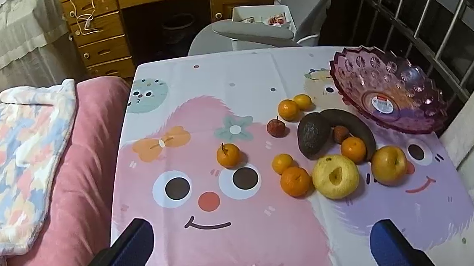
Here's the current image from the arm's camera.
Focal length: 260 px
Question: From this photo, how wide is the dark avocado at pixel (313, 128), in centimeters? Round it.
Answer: I'd put it at 6 cm.

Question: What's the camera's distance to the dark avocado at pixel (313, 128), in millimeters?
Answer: 422 mm or so.

